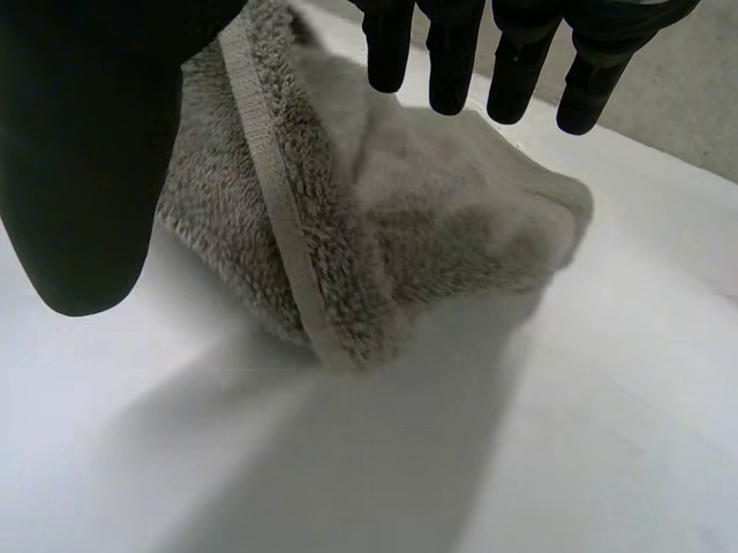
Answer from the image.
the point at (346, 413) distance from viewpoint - 0.159 m
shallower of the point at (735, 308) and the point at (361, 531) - the point at (361, 531)
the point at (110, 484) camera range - 0.122 m
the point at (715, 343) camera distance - 0.256 m
